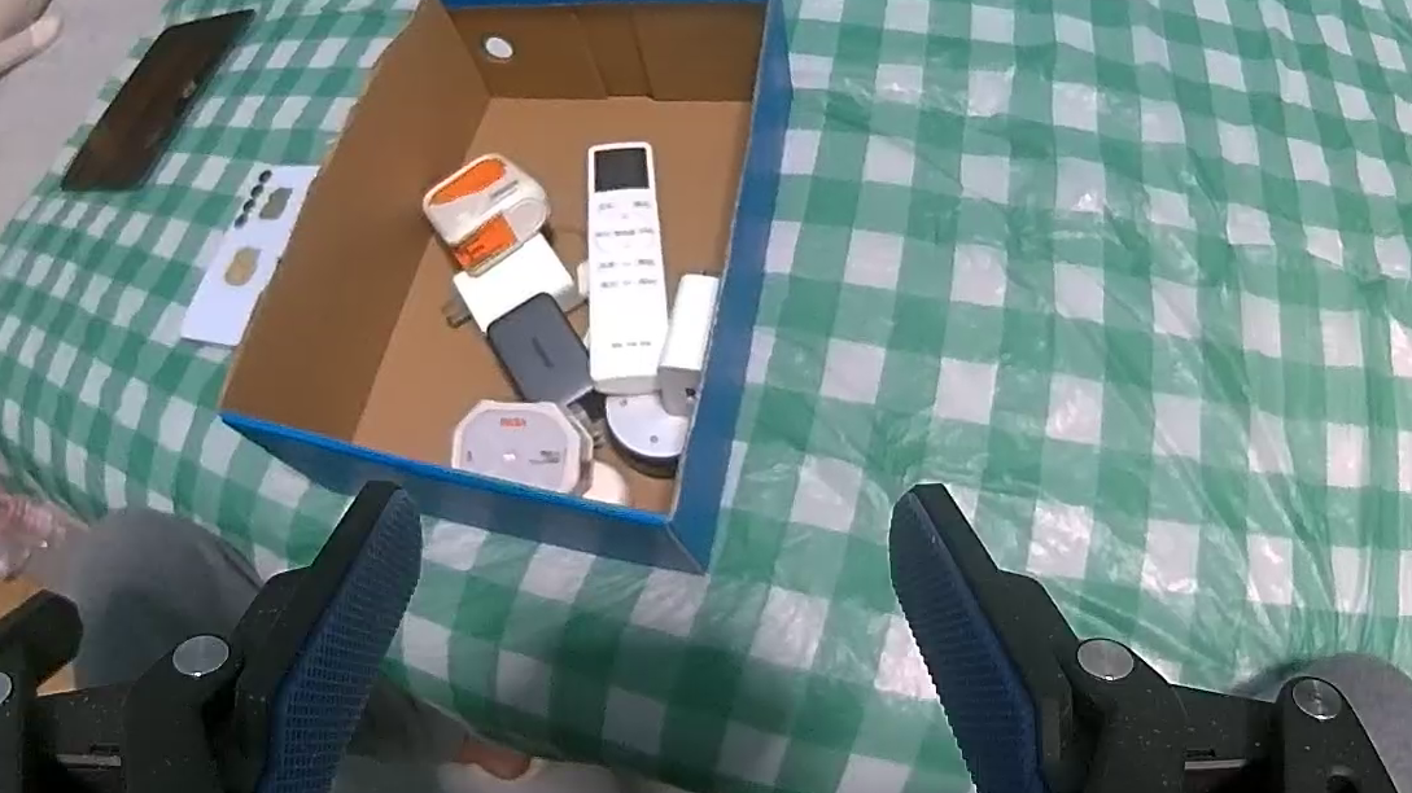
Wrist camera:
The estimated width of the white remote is 4 cm.
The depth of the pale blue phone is 53 cm.
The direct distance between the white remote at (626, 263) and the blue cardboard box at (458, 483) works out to 16 cm.
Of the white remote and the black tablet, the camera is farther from the black tablet.
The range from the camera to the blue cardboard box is 31 cm.
